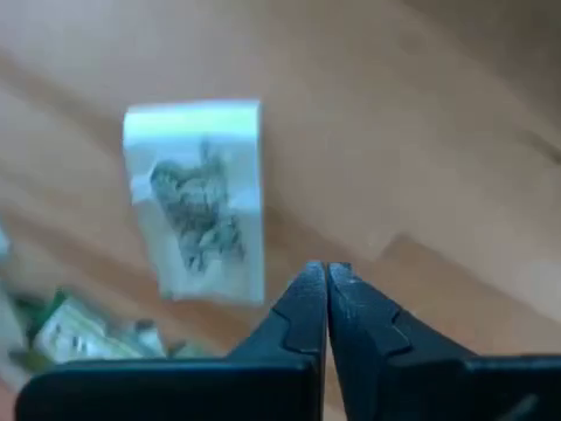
Q: Next, the distance between the single slip at (196, 200) and the point at (539, 226).
[a] 5.5 cm
[b] 28.0 cm
[c] 9.5 cm
[d] 16.3 cm
A: [c] 9.5 cm
Q: Estimate how far from the lens the single slip at (196, 200) is.
[a] 16.6 cm
[b] 10.4 cm
[c] 6.5 cm
A: [b] 10.4 cm
Q: Report the point-to-point distance between the point at (272, 297) and the point at (374, 347).
[a] 6.2 cm
[b] 13.3 cm
A: [a] 6.2 cm
Q: In this image, is the point at (518, 301) over 20 cm away from the camera?
[a] No
[b] Yes
A: [a] No
Q: How far does the camera sit from the point at (289, 83)?
[a] 20.8 cm
[b] 9.4 cm
A: [b] 9.4 cm
